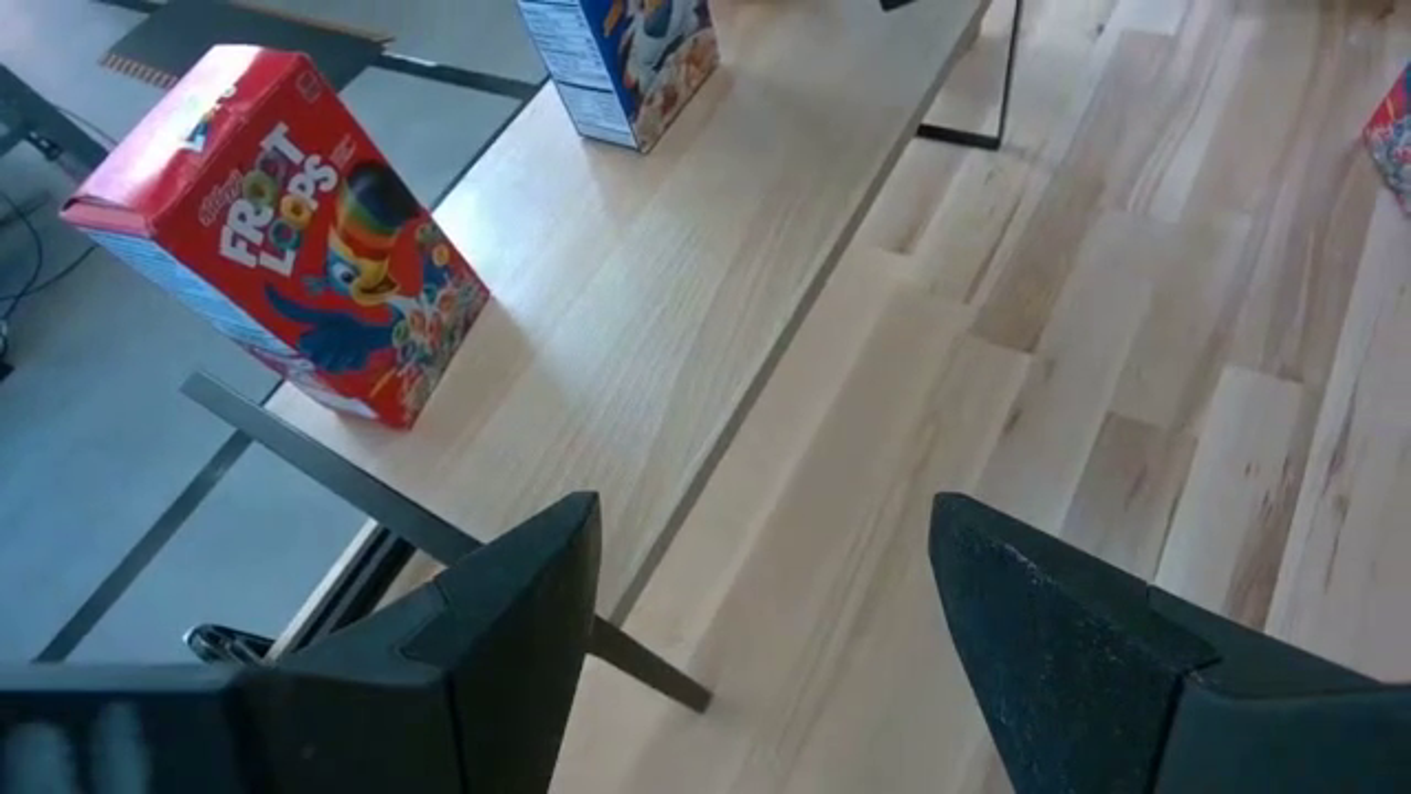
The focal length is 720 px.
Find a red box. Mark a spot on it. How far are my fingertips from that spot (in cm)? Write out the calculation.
Where the fingertips would meet: pixel (776, 528), depth ≈ 11.0 cm
Red box: pixel (289, 232), depth ≈ 22.2 cm
Ahead = object depth - fingertip depth = 22.2 - 11.0 = 11.2 cm
Right of the fingertips ≈ -14.2 cm
Down from the fingertips ≈ -7.2 cm
Distance = √(ahead² + right² + down²) = √(11.2² + (-14.2)² + (-7.2)²) = 19.5 cm
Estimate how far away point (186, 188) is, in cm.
19.2
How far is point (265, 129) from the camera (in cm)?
20.8
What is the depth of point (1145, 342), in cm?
38.8
